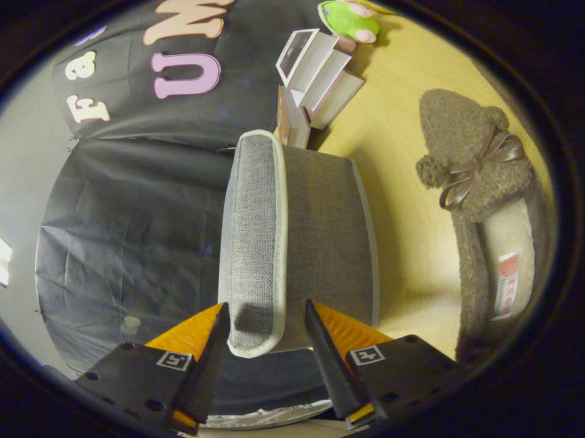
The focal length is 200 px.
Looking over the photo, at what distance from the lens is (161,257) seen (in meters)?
0.71

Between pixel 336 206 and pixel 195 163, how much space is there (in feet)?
2.85

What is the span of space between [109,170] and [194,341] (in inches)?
46.94

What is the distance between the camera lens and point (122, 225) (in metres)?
0.68

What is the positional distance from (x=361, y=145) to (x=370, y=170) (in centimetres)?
5.4

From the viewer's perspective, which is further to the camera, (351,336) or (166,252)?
(166,252)

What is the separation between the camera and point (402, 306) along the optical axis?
0.638ft

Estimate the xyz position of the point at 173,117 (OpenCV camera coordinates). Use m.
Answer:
(-0.559, -0.586, 0.731)

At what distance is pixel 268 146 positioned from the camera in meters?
0.19

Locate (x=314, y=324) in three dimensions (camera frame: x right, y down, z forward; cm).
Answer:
(1.6, 7.6, 11.0)

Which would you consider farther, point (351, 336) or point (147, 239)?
point (147, 239)

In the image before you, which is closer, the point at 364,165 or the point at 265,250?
the point at 265,250

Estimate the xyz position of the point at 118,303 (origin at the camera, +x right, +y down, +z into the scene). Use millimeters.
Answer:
(-761, 434, 553)

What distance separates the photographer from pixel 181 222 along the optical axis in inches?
30.90

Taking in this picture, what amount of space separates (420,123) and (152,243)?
3.183ft

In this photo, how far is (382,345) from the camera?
0.07m

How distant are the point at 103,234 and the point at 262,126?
0.98 m

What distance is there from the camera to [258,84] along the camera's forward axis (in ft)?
2.07

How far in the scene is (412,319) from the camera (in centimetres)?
17.3

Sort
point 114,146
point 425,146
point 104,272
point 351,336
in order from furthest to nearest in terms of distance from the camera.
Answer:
point 114,146, point 104,272, point 425,146, point 351,336

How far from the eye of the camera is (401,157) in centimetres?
22.2

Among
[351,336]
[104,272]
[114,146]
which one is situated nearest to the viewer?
[351,336]

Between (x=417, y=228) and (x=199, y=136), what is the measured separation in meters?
1.03
